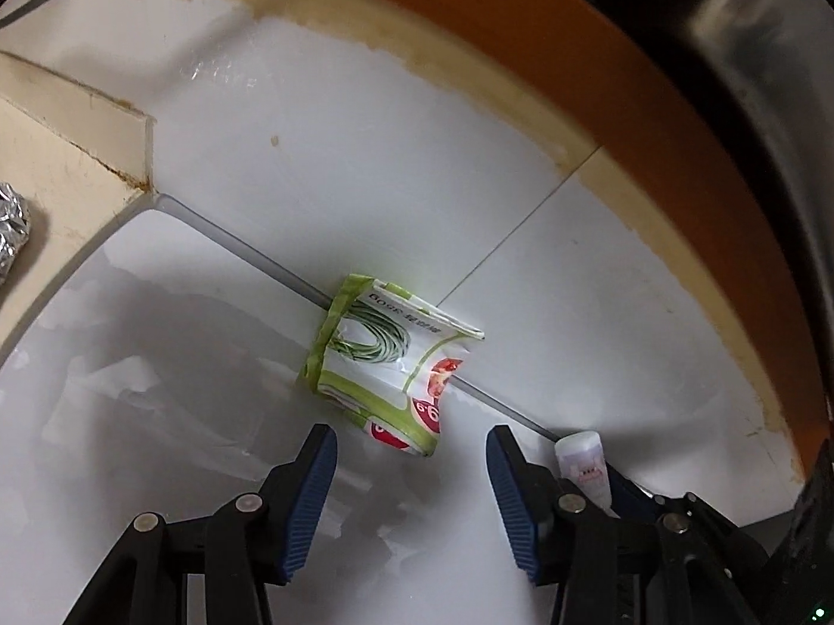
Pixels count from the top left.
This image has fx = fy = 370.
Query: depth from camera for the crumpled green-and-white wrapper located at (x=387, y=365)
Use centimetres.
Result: About 13.9 centimetres.
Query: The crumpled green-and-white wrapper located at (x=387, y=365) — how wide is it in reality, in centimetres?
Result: 5.5 centimetres or so.
